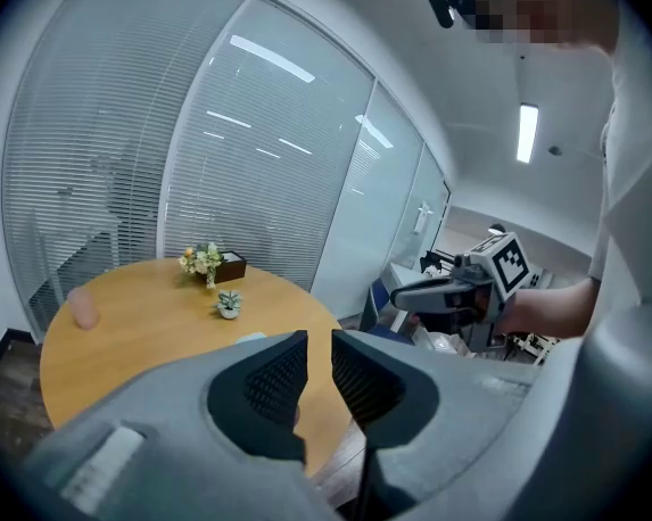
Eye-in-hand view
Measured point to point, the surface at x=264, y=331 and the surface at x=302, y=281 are 0.9 meters apart.
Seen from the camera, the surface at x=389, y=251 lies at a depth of 2.3 meters.
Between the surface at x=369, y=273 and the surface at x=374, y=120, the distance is 1.7 meters.
